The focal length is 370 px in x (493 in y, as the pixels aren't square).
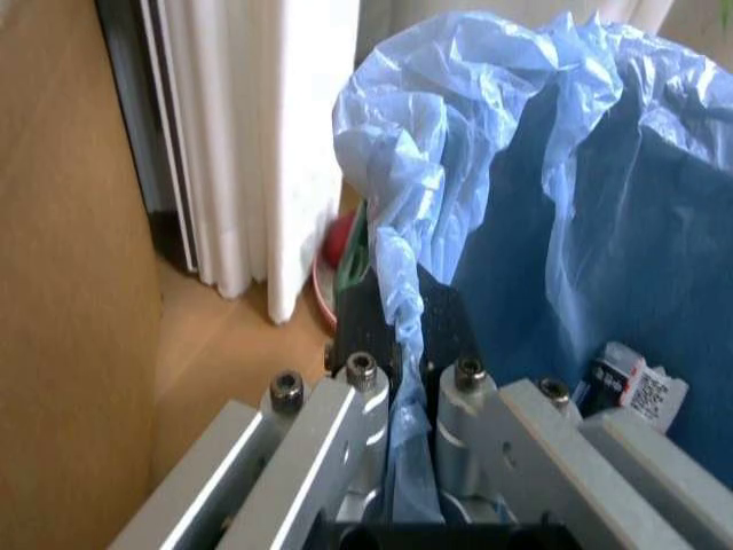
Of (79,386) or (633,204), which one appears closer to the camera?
(633,204)

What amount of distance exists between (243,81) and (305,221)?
0.537 ft

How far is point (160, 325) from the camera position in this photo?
503 millimetres

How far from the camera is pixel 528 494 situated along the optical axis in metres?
0.07

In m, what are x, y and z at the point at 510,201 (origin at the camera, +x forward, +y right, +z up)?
(0.176, 0.070, 0.027)

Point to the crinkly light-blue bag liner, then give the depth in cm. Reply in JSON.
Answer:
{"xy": [504, 173], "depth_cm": 16.8}

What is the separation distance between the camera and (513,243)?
0.628ft

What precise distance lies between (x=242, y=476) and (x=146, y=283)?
42.2 cm

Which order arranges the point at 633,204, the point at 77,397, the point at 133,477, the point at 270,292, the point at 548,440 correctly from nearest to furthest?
the point at 548,440
the point at 633,204
the point at 77,397
the point at 133,477
the point at 270,292

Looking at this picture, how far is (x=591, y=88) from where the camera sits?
135 mm

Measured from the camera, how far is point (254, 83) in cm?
39.0

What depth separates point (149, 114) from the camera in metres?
0.50

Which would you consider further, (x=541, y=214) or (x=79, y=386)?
(x=79, y=386)

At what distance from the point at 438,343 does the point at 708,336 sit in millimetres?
177

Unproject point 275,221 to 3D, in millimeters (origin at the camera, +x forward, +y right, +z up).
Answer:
(445, -105, 50)

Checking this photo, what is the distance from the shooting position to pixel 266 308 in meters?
0.55

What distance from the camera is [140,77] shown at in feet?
1.54

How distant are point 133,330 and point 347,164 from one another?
13.73 inches
